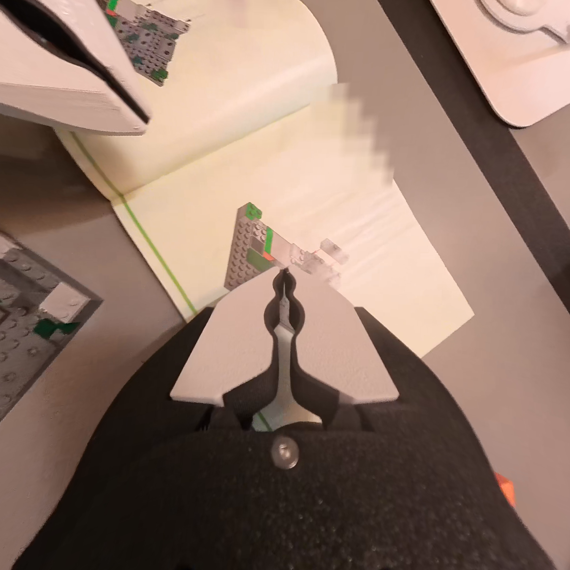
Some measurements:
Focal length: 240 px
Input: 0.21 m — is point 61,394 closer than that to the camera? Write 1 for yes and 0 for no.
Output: 1
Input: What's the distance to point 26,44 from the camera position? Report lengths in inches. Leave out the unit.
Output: 2.7
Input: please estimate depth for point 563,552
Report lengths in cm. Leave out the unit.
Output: 17.7
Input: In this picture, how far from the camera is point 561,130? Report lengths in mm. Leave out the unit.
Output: 215
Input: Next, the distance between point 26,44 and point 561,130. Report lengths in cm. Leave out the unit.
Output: 36.1
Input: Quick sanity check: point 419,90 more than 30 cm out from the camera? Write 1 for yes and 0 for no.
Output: 0
